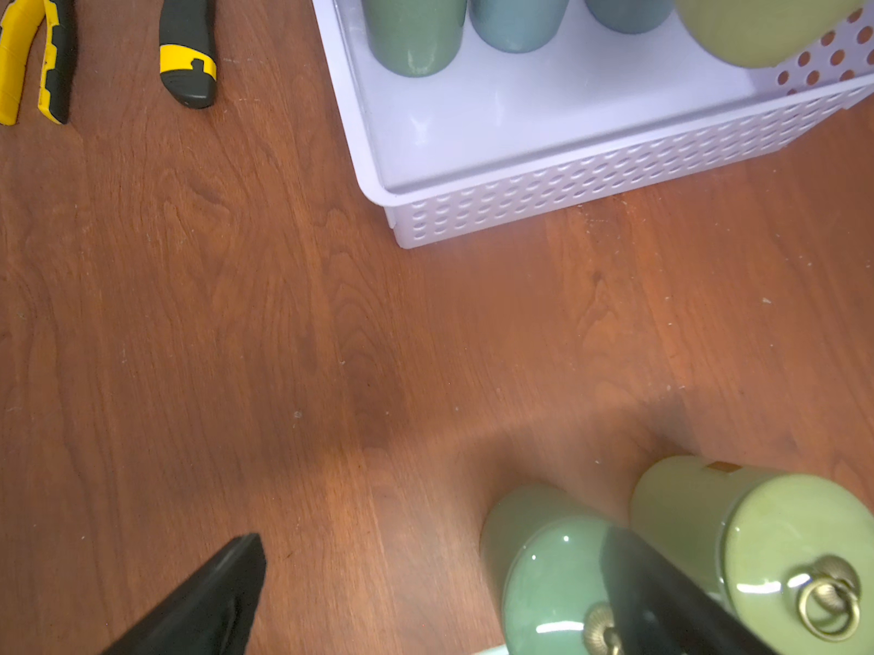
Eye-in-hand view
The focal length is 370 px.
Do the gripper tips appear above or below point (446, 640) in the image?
above
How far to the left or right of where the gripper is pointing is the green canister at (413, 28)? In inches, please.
left by 0.7
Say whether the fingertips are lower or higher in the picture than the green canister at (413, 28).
lower
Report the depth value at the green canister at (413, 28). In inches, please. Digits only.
10.1
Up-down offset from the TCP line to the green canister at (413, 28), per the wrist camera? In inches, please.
up by 5.9
